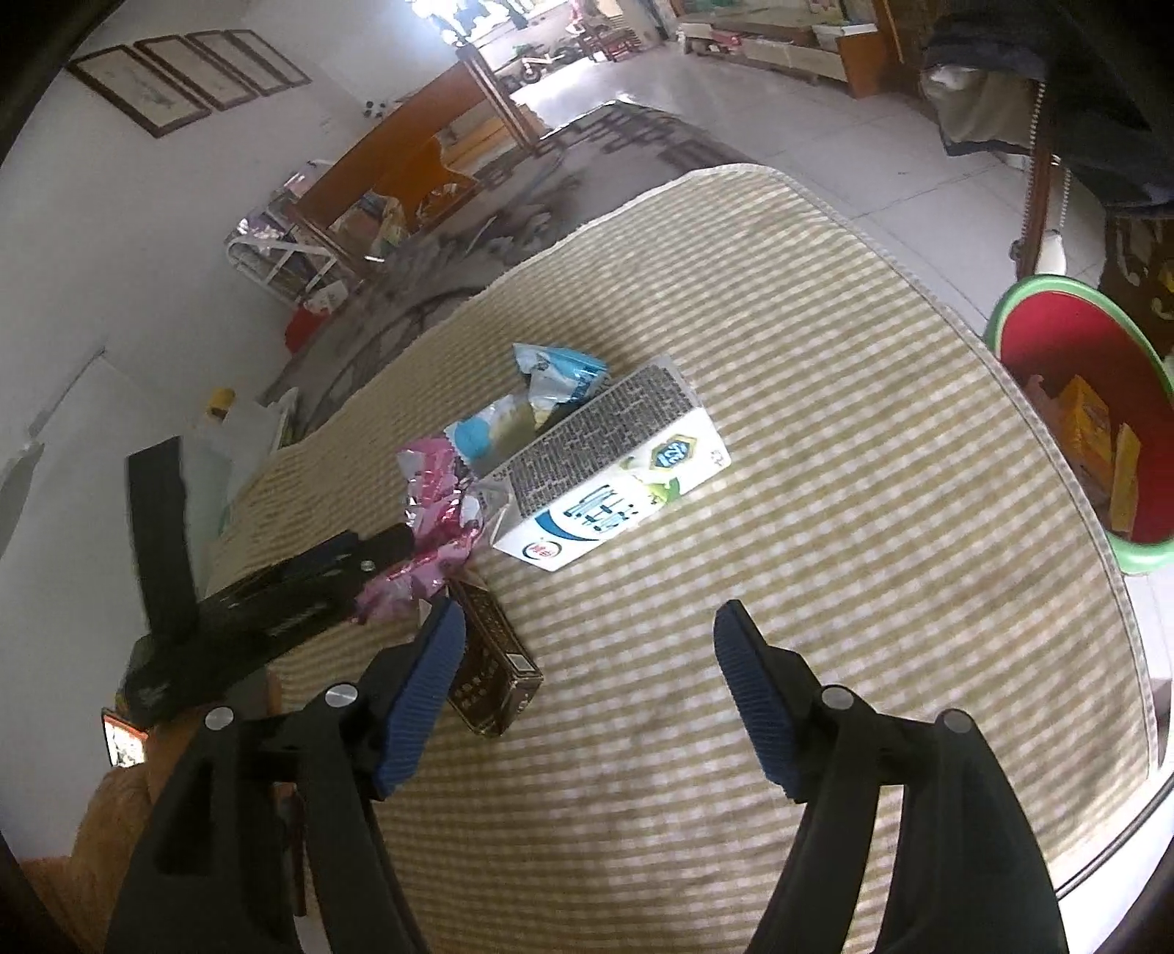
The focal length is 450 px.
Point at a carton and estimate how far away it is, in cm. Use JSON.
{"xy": [610, 478], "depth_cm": 18.7}
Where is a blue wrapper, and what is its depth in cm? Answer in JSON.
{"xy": [529, 404], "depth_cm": 21.9}
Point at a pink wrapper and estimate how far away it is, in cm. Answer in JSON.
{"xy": [434, 529], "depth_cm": 24.4}
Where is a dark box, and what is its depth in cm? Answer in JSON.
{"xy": [492, 676], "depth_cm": 21.1}
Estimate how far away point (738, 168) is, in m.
0.29
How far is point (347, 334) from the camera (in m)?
0.57
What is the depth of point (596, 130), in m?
0.46
